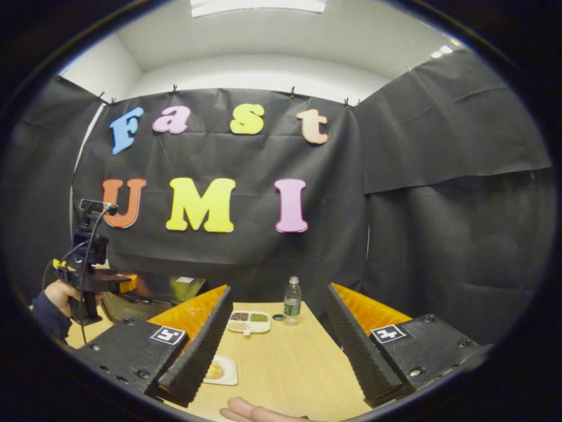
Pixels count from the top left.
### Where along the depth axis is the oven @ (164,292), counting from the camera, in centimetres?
41.5cm

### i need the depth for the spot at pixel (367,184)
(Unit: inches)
38.8in

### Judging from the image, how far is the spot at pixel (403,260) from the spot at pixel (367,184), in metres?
0.521m

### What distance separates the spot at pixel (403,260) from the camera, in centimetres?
67.3cm

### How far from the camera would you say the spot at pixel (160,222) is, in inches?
32.9in

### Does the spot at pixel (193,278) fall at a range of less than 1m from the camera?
yes

